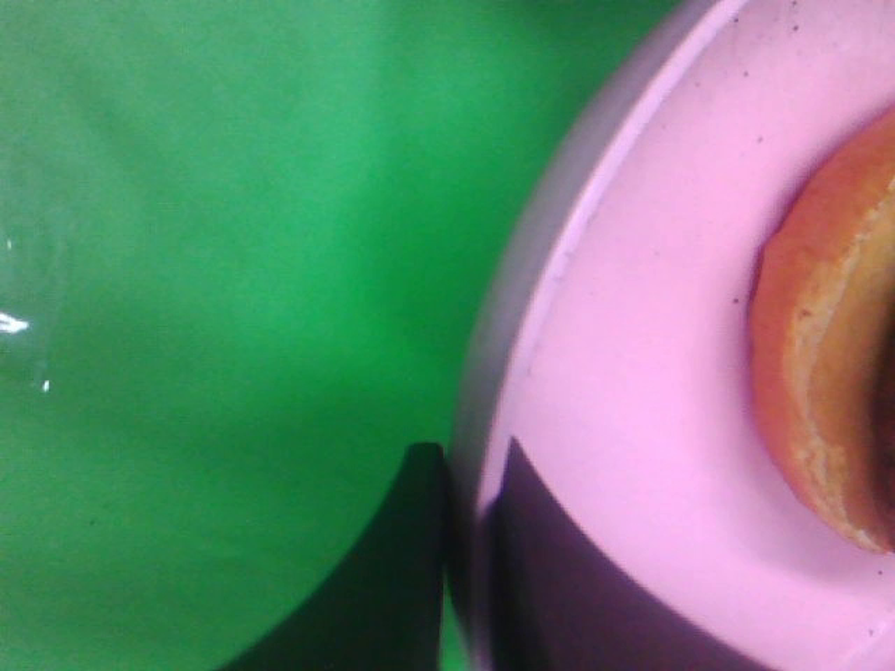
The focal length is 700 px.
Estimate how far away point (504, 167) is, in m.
0.214
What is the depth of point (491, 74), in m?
0.205
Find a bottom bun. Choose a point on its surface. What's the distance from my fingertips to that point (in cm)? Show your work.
Where the fingertips would meet: at (449, 491), depth ≈ 12.0 cm
Bottom bun: at (824, 376), depth ≈ 13.0 cm
Ahead = object depth − fingertip depth = 13.0 − 12.0 = 1.0 cm
Right of the fingertips ≈ 6.9 cm
Down from the fingertips ≈ -1.9 cm
Distance = √(ahead² + right² + down²) = √(1.0² + 6.9² + (-1.9)²) = 7.2 cm
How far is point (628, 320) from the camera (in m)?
0.124
